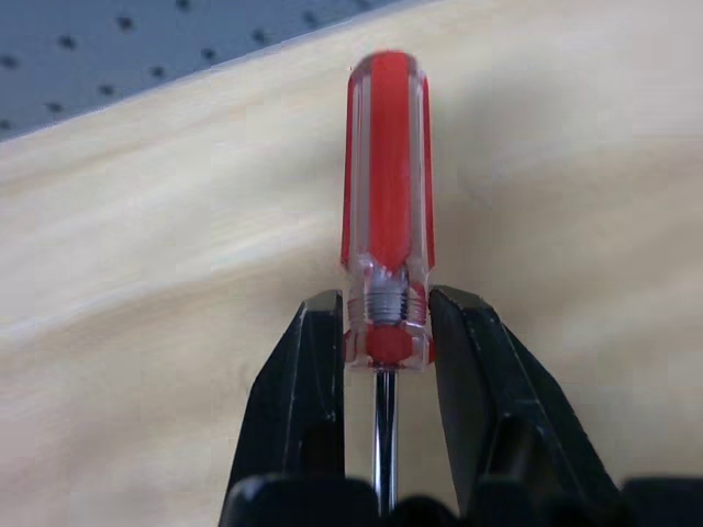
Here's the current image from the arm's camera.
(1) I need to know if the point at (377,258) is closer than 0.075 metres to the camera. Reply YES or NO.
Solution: NO
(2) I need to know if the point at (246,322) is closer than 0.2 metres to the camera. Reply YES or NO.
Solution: YES
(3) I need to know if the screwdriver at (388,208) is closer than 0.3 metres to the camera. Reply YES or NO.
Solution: YES
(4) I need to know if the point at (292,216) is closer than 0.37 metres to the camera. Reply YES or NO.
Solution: YES
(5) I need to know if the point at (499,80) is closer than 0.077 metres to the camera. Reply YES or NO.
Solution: NO
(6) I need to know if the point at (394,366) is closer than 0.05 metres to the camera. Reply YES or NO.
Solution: NO
